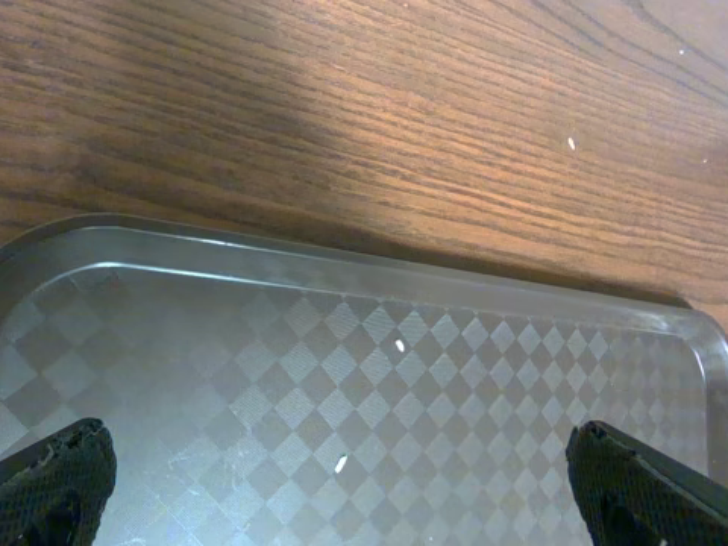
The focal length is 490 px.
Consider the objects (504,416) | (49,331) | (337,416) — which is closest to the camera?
(49,331)

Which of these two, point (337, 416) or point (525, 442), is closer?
point (337, 416)

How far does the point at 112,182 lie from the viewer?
0.17 meters

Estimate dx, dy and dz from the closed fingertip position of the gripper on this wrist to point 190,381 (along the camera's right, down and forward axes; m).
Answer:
(-0.058, 0.005, 0.081)

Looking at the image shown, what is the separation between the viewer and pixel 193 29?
0.622 ft

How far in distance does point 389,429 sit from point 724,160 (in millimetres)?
332

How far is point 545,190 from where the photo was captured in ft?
0.90

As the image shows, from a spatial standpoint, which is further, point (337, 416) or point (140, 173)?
point (337, 416)

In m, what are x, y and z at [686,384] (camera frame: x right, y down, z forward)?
(0.201, 0.070, 0.315)

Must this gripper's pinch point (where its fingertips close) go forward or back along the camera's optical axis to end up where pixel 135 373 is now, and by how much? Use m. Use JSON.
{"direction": "forward", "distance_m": 0.072}

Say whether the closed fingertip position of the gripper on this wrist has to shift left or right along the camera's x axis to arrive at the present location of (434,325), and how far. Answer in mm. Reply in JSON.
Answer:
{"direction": "right", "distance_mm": 38}

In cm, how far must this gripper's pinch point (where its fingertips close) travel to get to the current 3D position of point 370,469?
12.2

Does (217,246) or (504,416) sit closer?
(217,246)

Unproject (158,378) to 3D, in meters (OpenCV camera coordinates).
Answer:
(-0.073, 0.037, 0.171)

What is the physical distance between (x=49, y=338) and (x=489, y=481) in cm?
19.7

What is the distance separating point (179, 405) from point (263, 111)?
12.0 centimetres

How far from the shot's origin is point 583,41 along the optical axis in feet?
1.00

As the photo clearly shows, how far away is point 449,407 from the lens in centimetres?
22.9

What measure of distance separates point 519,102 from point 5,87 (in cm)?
23.7

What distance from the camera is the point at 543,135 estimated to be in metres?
0.28

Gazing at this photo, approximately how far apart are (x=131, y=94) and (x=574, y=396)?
0.25 metres

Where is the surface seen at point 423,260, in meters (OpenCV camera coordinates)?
(0.028, -0.006, 0.232)

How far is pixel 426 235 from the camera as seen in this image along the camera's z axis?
0.768 feet

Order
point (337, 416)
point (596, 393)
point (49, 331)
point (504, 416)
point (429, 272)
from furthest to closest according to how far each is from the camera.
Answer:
1. point (596, 393)
2. point (504, 416)
3. point (429, 272)
4. point (337, 416)
5. point (49, 331)

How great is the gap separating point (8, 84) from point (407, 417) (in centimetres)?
19.7

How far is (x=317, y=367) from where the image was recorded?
0.20 metres

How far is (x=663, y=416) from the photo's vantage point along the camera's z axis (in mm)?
302
